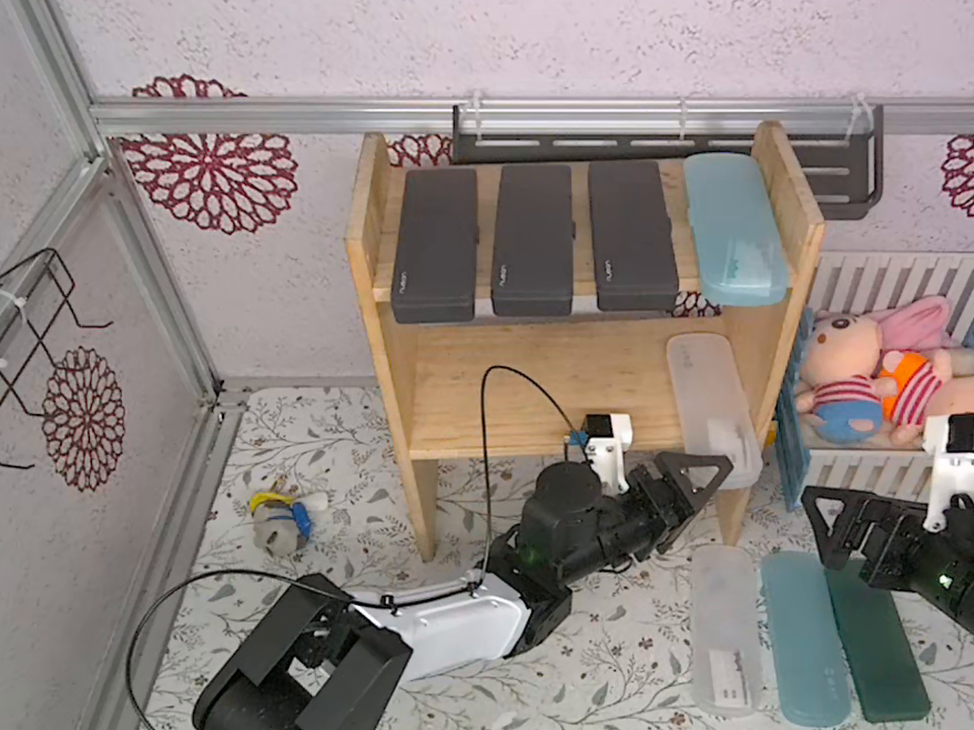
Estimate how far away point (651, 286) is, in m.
0.683
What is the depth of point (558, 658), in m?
0.960
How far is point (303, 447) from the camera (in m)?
1.168
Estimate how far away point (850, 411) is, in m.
1.056
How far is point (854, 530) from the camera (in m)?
0.624
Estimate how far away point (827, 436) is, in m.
1.096
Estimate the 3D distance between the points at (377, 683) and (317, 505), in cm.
63.5
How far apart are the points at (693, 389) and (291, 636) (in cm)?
55.0
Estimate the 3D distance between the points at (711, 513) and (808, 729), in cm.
30.1
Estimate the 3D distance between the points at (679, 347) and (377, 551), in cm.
45.6
